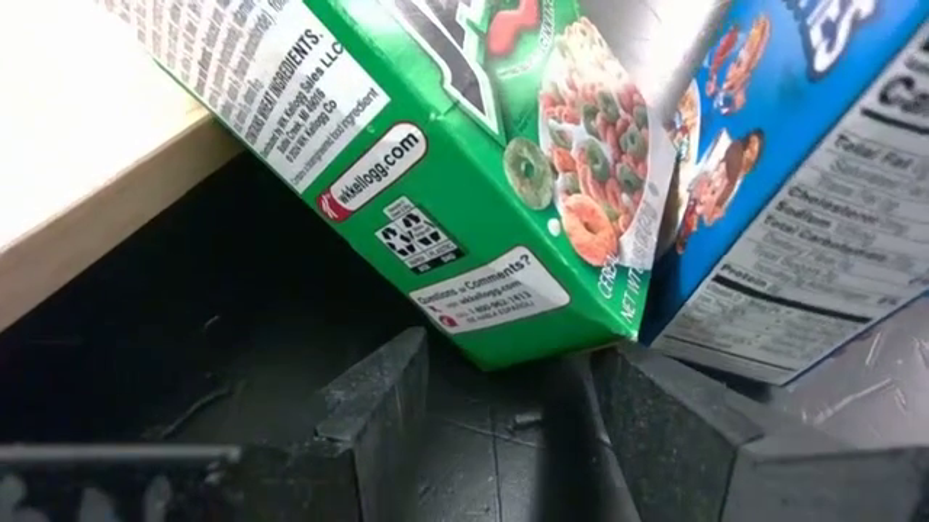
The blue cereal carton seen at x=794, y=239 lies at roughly 88 millimetres from the camera.
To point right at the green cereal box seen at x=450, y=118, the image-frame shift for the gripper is up.
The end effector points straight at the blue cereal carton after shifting 52 millimetres to the right and 30 millimetres up.
